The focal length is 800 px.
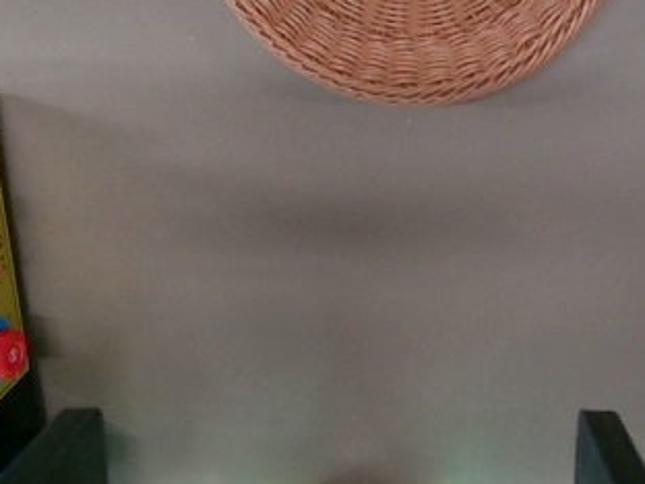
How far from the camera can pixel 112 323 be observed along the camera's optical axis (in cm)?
74.5

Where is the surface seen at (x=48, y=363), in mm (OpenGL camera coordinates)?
(-249, -109, -778)

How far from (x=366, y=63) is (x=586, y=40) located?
0.525 feet

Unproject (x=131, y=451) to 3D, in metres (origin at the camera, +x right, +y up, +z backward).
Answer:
(-0.178, -0.196, -0.802)

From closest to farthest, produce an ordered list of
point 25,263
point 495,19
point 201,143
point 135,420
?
point 495,19 → point 201,143 → point 25,263 → point 135,420

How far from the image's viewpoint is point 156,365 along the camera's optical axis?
2.474 ft

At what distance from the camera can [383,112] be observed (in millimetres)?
610

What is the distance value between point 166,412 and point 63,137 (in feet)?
0.885

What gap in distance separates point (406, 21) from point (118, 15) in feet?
0.739

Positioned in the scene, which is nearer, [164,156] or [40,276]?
[164,156]

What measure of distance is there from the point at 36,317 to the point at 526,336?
1.429 feet

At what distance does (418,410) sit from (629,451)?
0.600 metres

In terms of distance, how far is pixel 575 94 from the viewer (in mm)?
572

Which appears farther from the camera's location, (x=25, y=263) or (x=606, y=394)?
(x=25, y=263)

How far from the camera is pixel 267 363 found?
729 millimetres

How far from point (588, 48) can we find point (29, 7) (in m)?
0.430

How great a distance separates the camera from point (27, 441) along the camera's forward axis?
77.6cm

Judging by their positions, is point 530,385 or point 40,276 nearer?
point 530,385

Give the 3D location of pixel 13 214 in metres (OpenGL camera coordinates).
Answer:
(-0.263, 0.026, -0.719)

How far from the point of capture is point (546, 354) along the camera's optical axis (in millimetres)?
667

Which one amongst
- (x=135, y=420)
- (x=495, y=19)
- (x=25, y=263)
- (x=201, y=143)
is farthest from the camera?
(x=135, y=420)

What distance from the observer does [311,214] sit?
660mm

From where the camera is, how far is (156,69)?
63.6cm
